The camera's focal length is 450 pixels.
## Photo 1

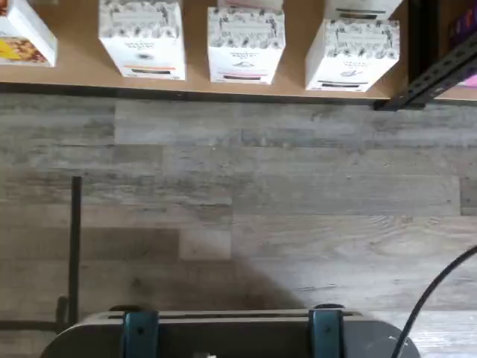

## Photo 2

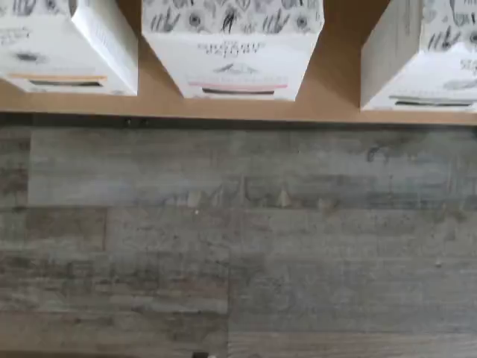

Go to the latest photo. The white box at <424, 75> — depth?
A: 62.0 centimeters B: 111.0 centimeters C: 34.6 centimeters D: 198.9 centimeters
C
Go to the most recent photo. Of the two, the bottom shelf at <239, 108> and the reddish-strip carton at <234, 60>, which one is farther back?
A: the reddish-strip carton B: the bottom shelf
B
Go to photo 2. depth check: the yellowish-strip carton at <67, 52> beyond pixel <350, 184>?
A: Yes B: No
B
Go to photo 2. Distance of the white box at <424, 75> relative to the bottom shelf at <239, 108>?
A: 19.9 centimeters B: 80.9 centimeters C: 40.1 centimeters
A
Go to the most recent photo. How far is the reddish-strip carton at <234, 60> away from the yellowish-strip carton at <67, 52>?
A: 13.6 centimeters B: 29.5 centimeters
A
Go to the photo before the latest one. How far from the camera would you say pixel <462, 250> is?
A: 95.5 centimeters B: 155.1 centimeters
A
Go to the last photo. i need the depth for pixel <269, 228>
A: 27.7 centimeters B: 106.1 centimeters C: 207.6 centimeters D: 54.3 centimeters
D
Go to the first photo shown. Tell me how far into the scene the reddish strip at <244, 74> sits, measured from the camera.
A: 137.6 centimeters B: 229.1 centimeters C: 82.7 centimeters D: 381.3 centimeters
C
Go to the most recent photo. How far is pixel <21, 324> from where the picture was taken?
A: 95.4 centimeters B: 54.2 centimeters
B
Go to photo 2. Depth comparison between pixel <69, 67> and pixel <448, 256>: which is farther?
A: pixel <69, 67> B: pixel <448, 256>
B
